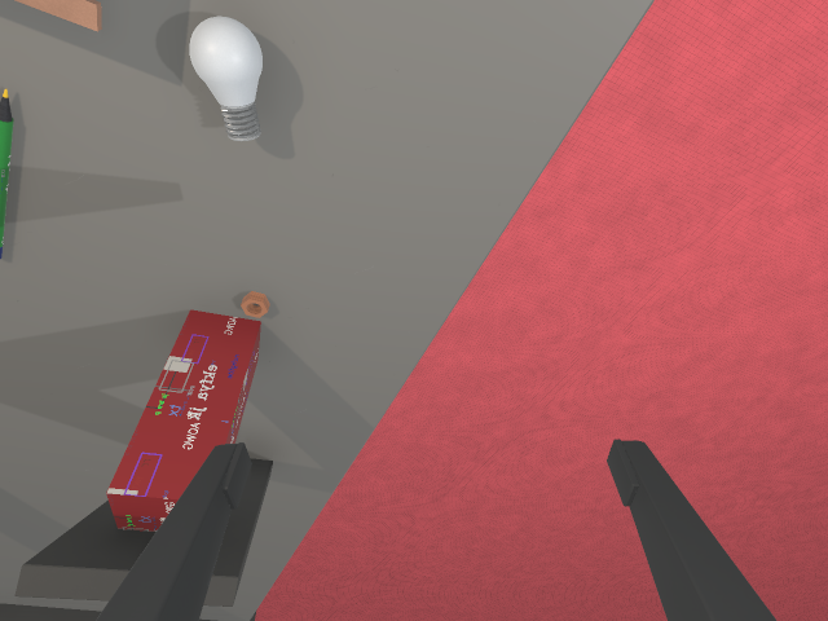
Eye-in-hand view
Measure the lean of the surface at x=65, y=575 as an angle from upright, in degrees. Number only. 41
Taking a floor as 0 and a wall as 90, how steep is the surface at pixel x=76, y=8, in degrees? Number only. 0
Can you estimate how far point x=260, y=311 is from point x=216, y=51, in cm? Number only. 17
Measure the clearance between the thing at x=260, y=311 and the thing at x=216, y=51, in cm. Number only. 12
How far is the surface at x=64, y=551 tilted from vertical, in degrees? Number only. 48
